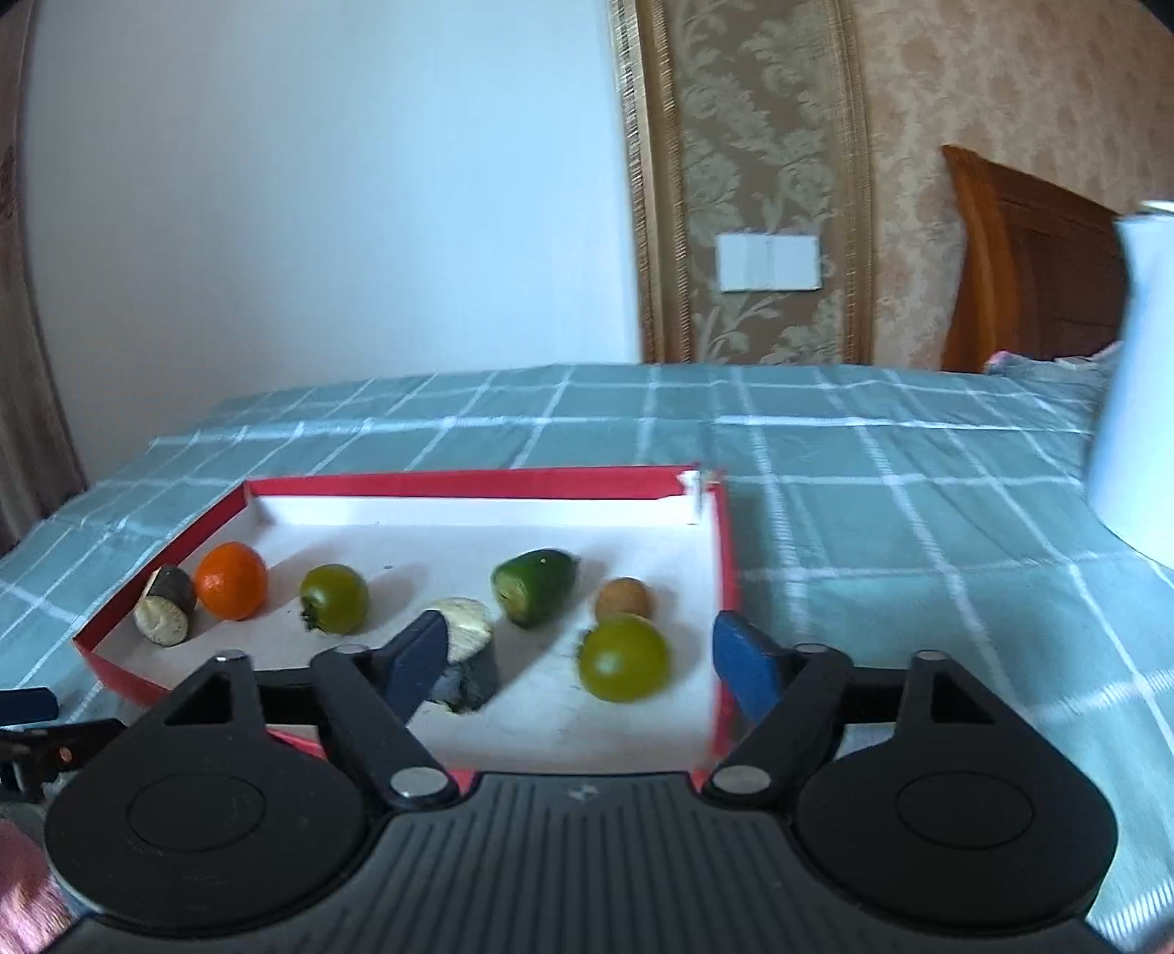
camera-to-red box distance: 24 cm
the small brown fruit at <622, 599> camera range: 22 cm
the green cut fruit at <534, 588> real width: 4 cm
